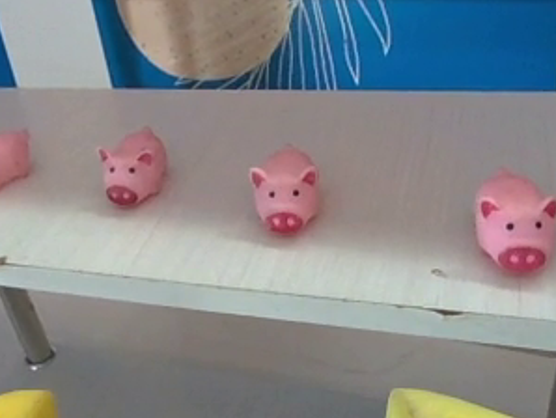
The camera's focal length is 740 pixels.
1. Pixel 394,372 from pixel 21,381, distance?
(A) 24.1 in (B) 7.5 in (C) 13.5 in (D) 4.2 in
C
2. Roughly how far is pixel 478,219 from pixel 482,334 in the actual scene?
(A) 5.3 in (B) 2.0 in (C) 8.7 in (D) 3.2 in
B
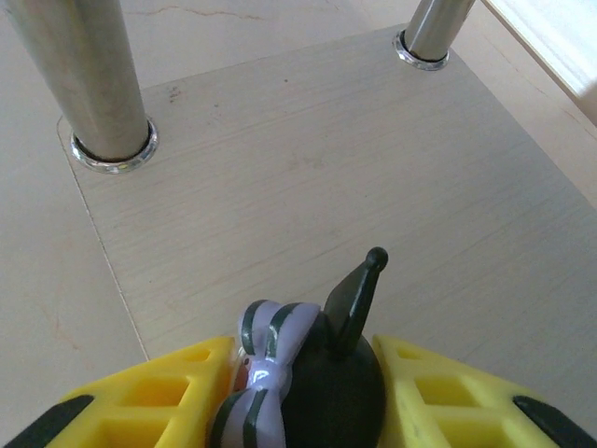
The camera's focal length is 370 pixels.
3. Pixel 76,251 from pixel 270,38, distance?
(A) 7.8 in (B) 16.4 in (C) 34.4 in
A
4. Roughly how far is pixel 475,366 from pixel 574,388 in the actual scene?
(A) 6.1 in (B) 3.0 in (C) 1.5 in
C
